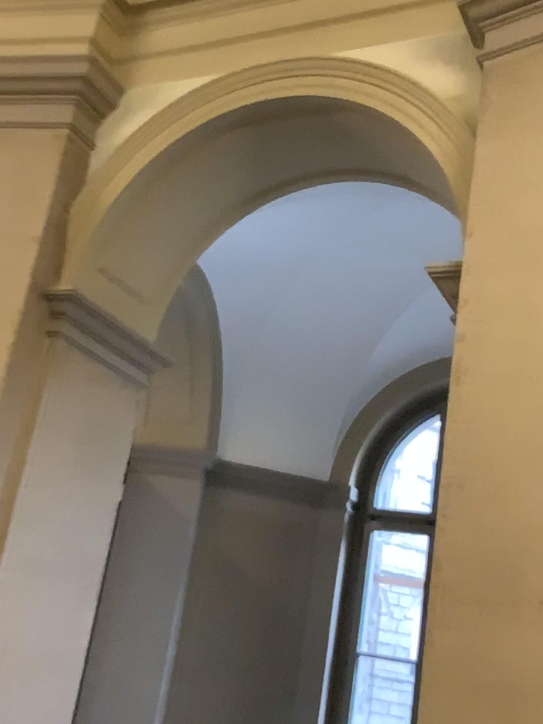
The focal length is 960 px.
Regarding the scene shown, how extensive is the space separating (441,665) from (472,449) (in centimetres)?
62

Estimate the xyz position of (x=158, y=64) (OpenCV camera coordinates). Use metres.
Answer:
(-0.51, -1.36, 4.34)

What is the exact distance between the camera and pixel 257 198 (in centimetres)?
464

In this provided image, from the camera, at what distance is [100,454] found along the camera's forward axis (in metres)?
4.43

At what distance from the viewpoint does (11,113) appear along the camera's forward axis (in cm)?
430

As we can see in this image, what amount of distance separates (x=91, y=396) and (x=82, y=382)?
88 millimetres

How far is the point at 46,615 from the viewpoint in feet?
13.0

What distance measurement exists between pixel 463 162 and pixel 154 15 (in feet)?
5.95

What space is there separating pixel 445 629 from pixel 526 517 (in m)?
0.39

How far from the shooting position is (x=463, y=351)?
304 cm

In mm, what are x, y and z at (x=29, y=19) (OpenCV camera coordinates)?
(-1145, -1618, 4464)

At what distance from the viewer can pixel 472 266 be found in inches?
123

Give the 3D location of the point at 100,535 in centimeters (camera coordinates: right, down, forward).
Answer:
(-79, 80, 444)

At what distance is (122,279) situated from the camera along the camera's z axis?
450 cm

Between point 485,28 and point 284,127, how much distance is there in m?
1.10

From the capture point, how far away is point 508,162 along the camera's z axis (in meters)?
3.16

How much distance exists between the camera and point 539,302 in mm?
2898
